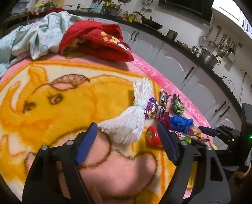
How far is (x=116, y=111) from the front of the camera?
0.17 m

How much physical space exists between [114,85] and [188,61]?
2.426ft

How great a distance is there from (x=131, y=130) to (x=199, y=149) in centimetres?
14.5

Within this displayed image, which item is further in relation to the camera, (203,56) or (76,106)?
(203,56)

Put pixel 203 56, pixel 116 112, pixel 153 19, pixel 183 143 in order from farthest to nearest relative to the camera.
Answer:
pixel 153 19 → pixel 203 56 → pixel 116 112 → pixel 183 143

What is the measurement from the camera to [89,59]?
25.4 centimetres

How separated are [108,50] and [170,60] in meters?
0.71

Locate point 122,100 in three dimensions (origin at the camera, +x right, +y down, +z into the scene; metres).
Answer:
(-0.007, 0.001, 0.190)

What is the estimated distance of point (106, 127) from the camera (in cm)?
11.7

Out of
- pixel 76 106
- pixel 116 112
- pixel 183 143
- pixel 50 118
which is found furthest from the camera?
pixel 116 112

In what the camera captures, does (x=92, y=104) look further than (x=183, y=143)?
Yes

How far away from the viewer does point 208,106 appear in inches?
22.69

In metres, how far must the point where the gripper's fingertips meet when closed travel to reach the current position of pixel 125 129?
0.02

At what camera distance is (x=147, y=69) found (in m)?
0.36

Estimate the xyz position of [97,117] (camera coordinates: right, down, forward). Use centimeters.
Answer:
(-4.3, 2.7, 14.3)

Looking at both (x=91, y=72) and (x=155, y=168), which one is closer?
(x=155, y=168)

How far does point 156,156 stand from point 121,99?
0.12m

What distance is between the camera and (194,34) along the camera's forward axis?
827 millimetres

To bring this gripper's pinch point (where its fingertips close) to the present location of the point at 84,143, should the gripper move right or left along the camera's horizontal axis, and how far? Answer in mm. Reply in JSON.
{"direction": "left", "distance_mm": 39}

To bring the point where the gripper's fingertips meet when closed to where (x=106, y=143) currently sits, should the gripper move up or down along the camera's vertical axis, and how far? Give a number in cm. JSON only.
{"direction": "down", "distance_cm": 2.5}

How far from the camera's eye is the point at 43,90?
5.06 inches

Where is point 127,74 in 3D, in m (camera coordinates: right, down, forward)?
(0.003, -0.071, 0.267)

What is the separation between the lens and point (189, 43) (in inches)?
36.74

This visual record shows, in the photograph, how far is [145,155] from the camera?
12.6cm

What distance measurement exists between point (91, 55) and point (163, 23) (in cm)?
151.9

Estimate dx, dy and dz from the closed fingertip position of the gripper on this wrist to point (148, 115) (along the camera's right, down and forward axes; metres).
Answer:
(0.042, -0.005, 0.046)

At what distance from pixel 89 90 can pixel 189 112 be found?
11.83 inches
